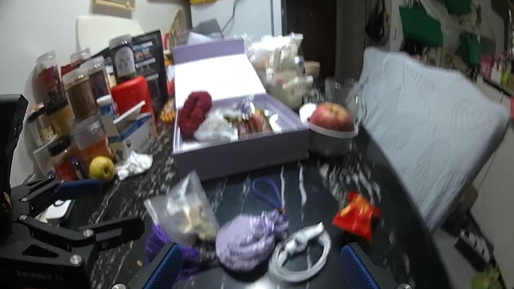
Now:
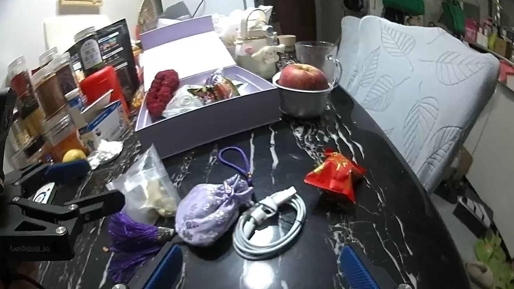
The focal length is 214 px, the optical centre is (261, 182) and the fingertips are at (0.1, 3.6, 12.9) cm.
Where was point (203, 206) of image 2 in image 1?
[246, 236]
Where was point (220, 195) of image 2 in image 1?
[261, 228]
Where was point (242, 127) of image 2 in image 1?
[274, 161]
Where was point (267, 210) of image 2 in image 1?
[299, 243]
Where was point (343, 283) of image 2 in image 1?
out of view
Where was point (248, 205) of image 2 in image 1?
[282, 237]
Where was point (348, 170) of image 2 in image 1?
[368, 215]
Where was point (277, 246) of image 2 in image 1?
[307, 276]
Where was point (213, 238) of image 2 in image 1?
[254, 266]
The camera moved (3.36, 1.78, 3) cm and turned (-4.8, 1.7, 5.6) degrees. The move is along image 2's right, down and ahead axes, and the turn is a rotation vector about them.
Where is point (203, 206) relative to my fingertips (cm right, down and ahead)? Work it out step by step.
Same point in image 1: (246, 236)
Lens distortion: small
Without the rotation = (246, 236) rotated by (4.8, -1.7, -5.6) degrees = (244, 219)
Disparity in x = 244 − 203 = 41 px
Pixels from centre = 244 − 261 = -17 px
Depth = (focal length × move right − pixels from centre × move ahead) ÷ disparity = (214 × 3.36 − (-17) × 3) ÷ 41 = (719.04 − (-51)) ÷ 41 = 770.04 ÷ 41 = 18.8 cm
Right of the camera ≈ -5.3 cm
Down from the camera ≈ 2.1 cm
Offset = (right, down, depth) − fingertips = (-5.3, 2.1, 18.8) − (0.1, 3.6, 12.9) = (-5.4, -1.5, 5.9) cm
Between the fingers? no
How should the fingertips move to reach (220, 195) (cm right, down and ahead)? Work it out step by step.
Same point in image 1: (261, 228)
Lens distortion: small
Without the rotation = (261, 228) rotated by (4.8, -1.7, -5.6) degrees = (258, 210)
Disparity in x = 258 − 220 = 38 px
Pixels from centre = 258 − 261 = -3 px
Depth = (focal length × move right − pixels from centre × move ahead) ÷ disparity = (214 × 3.36 − (-3) × 3) ÷ 38 = (719.04 − (-9)) ÷ 38 = 728.04 ÷ 38 = 19.2 cm
Right of the camera = (x − centre x) × depth ÷ focal length = (220 − 261) × 19.2 ÷ 214 = -3.7 cm
Down from the camera = (y − centre y) × depth ÷ focal length = (195 − 182) × 19.2 ÷ 214 = 1.2 cm
Offset = (right, down, depth) − fingertips = (-3.7, 1.2, 19.2) − (0.1, 3.6, 12.9) = (-3.8, -2.4, 6.3) cm
Between the fingers? no
